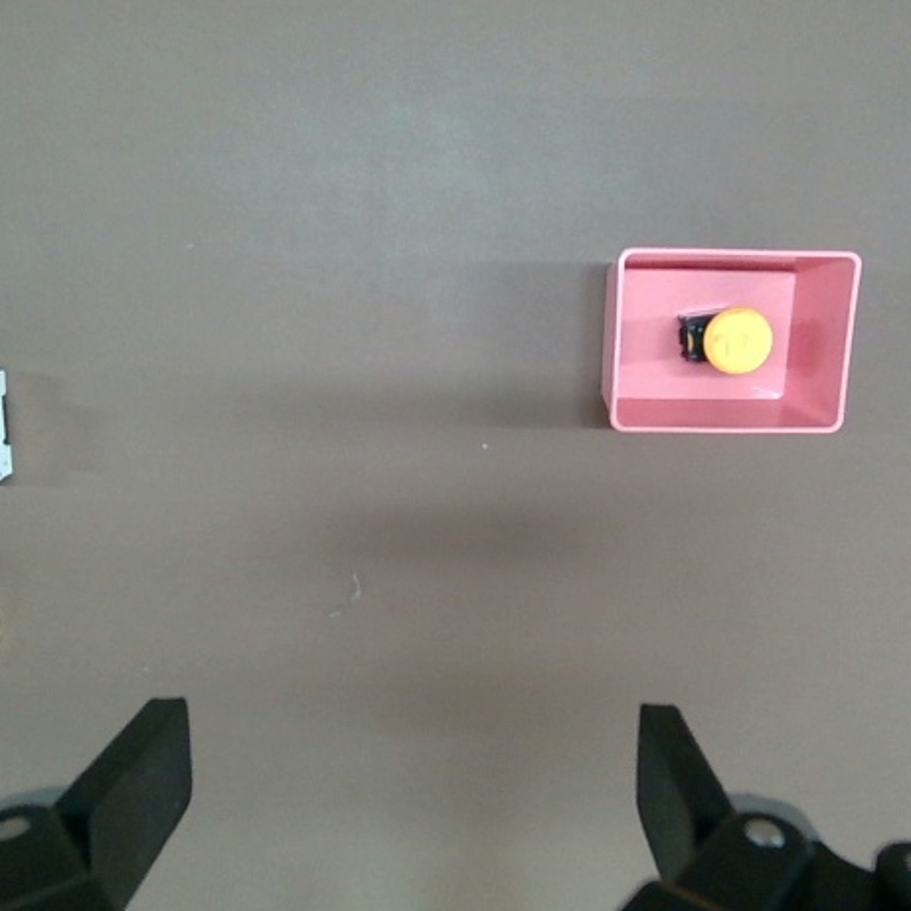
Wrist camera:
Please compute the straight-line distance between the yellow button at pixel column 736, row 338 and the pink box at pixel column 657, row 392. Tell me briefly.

approx 9.5 cm

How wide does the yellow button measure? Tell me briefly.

Just about 3.9 cm.

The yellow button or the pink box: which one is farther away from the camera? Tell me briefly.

The pink box is more distant.

